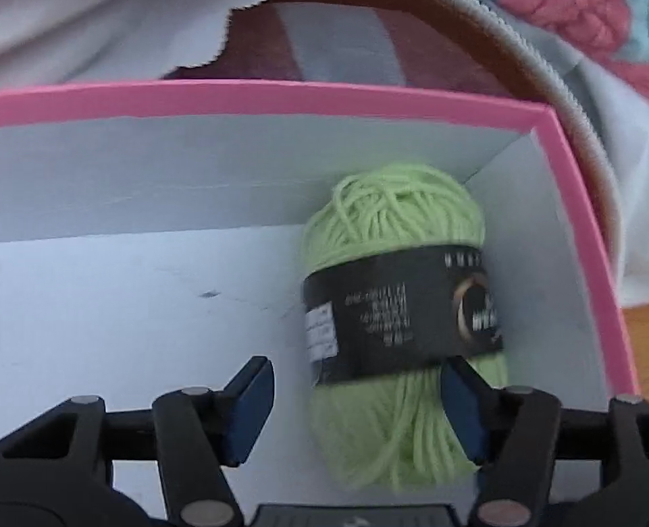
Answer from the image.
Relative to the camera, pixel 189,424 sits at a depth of 8.9 cm.
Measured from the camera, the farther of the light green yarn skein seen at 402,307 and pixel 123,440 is the light green yarn skein seen at 402,307.
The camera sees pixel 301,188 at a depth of 19.6 cm.
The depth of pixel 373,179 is 18.8 cm.
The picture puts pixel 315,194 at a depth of 20.3 cm.
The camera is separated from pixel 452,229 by 18.3 cm.
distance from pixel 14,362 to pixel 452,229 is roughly 19.1 cm
